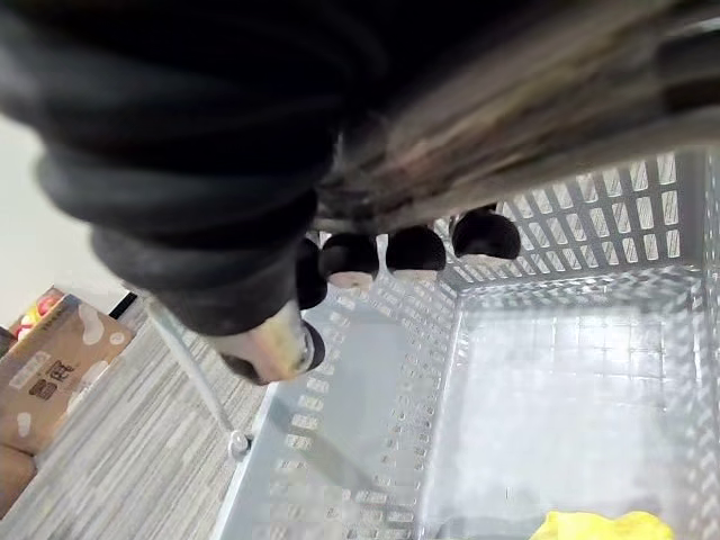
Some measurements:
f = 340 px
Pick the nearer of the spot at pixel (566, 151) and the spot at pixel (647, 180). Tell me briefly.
Going with the spot at pixel (566, 151).
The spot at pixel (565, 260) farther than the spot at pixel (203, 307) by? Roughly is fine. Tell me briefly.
23 cm behind.
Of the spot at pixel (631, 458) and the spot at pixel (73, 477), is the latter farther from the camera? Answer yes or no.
yes
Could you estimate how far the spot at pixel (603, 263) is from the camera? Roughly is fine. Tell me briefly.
About 29 cm.
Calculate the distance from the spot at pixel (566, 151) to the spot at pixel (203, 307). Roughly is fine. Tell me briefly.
roughly 7 cm
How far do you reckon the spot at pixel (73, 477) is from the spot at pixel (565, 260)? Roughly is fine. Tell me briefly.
It's about 136 cm.
